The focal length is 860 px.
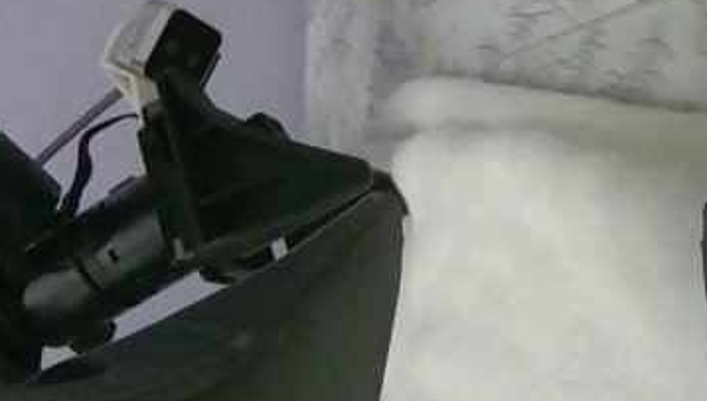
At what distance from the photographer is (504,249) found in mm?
290

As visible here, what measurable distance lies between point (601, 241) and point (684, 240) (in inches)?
1.28

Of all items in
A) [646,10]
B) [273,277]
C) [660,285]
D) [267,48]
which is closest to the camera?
[273,277]

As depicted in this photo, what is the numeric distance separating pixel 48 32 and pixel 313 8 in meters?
0.23

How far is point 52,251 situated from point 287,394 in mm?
401

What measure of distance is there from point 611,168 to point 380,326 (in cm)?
12.2

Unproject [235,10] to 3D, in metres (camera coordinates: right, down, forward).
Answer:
(-0.109, -0.184, 0.857)

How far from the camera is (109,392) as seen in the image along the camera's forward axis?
72mm

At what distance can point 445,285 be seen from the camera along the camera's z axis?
0.35 meters

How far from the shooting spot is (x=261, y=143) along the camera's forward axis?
0.42 metres

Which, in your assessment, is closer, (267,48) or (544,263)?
(544,263)

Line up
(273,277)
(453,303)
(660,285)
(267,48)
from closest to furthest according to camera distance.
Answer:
(273,277) < (660,285) < (453,303) < (267,48)

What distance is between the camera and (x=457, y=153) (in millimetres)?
327

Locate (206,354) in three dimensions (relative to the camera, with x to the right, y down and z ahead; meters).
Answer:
(-0.013, 0.014, 0.086)

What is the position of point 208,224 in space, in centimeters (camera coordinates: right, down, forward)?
(-6.2, 0.9, 41.2)

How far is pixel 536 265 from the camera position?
0.880ft

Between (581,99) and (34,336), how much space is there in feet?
1.04

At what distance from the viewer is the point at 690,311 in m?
0.20

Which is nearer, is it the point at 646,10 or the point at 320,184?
the point at 646,10

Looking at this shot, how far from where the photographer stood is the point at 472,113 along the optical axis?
0.35 metres

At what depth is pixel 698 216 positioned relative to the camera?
196mm
